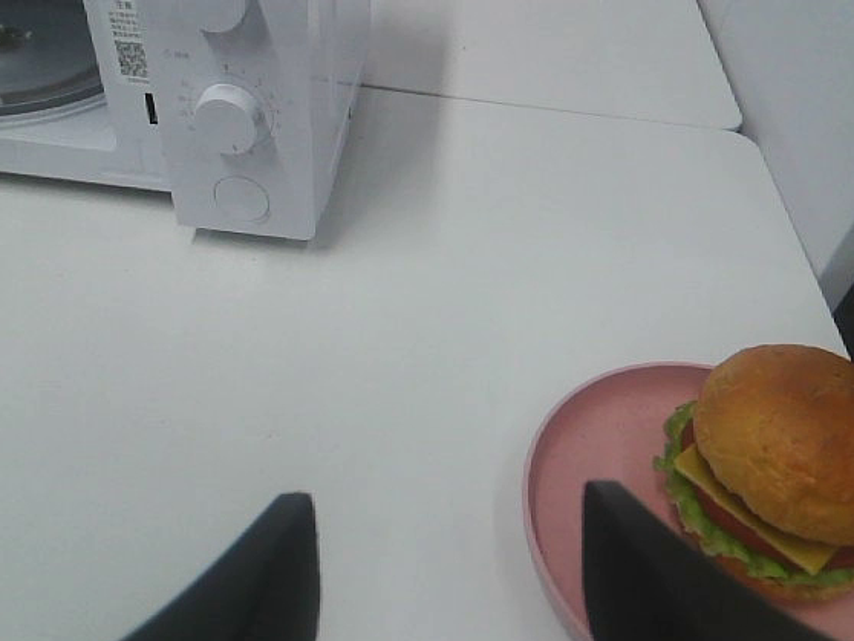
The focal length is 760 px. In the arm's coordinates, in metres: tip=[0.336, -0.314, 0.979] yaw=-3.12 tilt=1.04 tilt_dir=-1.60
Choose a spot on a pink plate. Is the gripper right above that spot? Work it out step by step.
Pink plate: at (594, 470)
Spot straight below the gripper: below the image
Offset right in the image ≈ 0.115 m
Offset up in the image ≈ 0.153 m
Image right, in the arm's axes = (cos(yaw), sin(yaw)) = (cos(-3.12), sin(-3.12)) = (-1.000, -0.022)
Image up, in the arm's axes = (-sin(yaw), cos(yaw)) = (0.022, -1.000)
Move = offset right × image right + offset up × image up = 0.115 × (-1.000, -0.022) + 0.153 × (0.022, -1.000) = (-0.112, -0.156) m
Target = tip + move = (0.336, -0.314) + (-0.112, -0.156) = (0.224, -0.470) m
Distance to move = √((-0.112)² + (-0.156)²) = 0.192 m
Lined up (within 0.02 m)? 0.192 ≥ 0.02, so no
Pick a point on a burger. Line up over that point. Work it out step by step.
Burger: at (785, 461)
Spot straight below the gripper: below the image
Offset right in the image ≈ 0.176 m
Offset up in the image ≈ 0.119 m
Image right, in the arm's axes = (cos(yaw), sin(yaw)) = (cos(-3.12), sin(-3.12)) = (-1.000, -0.022)
Image up, in the arm's axes = (-sin(yaw), cos(yaw)) = (0.022, -1.000)
Move = offset right × image right + offset up × image up = 0.176 × (-1.000, -0.022) + 0.119 × (0.022, -1.000) = (-0.173, -0.123) m
Target = tip + move = (0.336, -0.314) + (-0.173, -0.123) = (0.163, -0.437) m
Distance to move = √((-0.173)² + (-0.123)²) = 0.212 m
Already lined up (within 0.02 m)? 0.212 ≥ 0.02, so no
